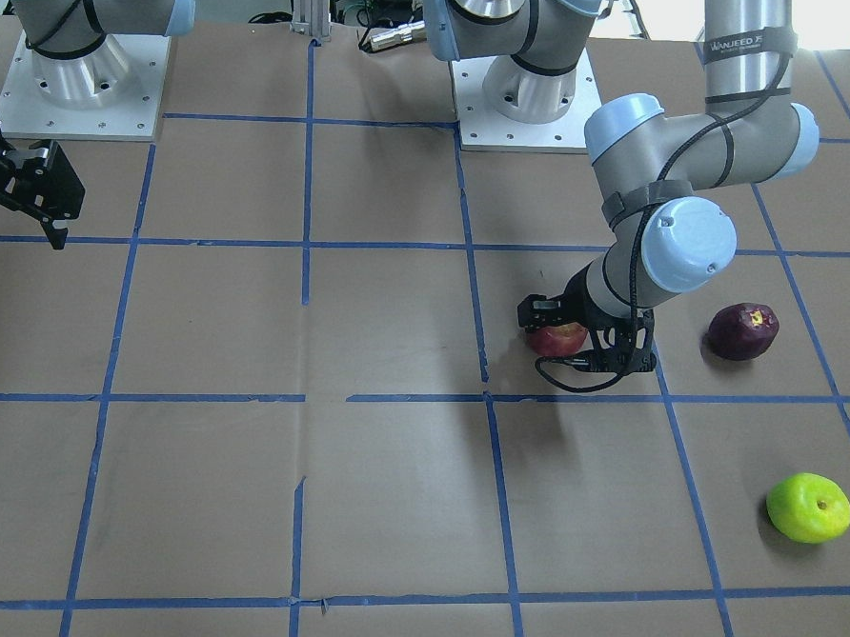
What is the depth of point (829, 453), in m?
0.846
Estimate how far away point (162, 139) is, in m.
1.053
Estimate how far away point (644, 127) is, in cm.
61.8
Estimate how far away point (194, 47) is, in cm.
116.1
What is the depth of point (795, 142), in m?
0.638
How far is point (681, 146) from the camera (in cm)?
61.8
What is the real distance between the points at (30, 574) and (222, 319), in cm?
37.1
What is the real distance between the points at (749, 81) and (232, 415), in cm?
66.9
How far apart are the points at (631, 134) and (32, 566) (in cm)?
77.4
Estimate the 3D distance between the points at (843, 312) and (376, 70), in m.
0.807
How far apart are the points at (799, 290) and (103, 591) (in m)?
1.011
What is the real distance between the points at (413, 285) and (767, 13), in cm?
50.9
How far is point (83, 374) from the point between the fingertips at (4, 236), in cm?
34.9
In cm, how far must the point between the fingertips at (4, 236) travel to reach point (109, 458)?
35.3
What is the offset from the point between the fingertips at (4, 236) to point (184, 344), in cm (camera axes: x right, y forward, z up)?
6.1, 33.7, -11.1
